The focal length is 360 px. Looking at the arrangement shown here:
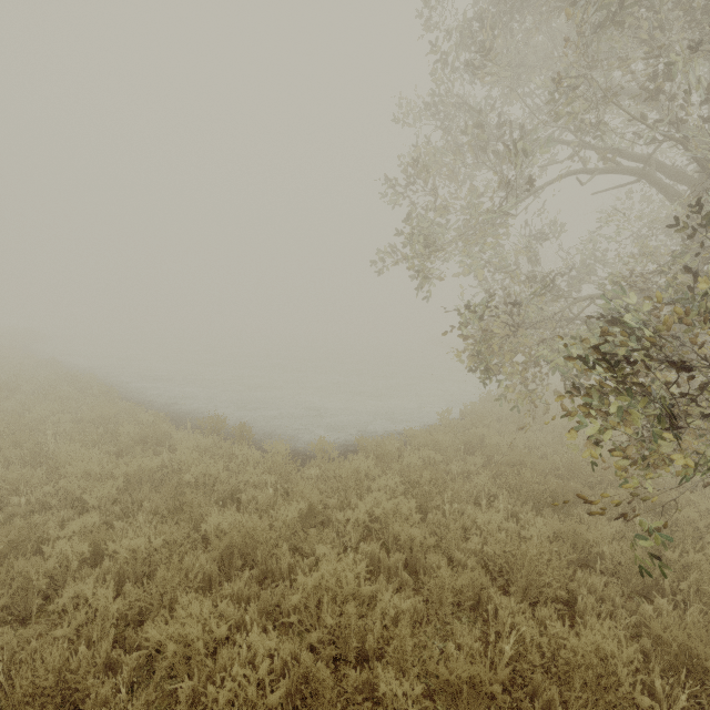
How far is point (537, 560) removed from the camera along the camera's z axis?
13.2 feet

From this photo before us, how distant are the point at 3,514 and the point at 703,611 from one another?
8.24 meters

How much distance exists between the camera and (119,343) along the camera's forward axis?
1275 inches

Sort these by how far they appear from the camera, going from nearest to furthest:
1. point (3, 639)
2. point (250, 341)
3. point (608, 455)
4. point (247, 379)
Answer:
point (3, 639) < point (608, 455) < point (247, 379) < point (250, 341)

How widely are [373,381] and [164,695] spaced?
17.9 meters

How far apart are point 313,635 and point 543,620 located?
2.28 m

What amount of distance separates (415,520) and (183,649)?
2964 mm

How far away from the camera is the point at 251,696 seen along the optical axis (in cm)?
248

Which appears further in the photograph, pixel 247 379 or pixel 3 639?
pixel 247 379

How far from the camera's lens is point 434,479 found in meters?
5.97

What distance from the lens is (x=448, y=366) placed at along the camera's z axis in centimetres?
2789

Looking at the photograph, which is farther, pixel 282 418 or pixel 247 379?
pixel 247 379

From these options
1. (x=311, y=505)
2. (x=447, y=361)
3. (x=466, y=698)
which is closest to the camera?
(x=466, y=698)

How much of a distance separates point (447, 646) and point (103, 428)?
8.34 m

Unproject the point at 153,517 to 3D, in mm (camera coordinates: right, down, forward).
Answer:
(-2869, 2316, 5059)

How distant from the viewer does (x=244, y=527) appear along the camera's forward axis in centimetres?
443

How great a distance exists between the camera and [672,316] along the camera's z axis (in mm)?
3752

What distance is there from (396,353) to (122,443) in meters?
32.6

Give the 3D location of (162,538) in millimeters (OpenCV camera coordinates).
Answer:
(-2241, 2137, 4133)

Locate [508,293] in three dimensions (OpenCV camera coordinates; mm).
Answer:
(3300, -1322, 7625)

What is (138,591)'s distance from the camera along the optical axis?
356 cm

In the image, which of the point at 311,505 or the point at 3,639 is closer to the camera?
the point at 3,639

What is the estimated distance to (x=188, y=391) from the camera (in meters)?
14.3
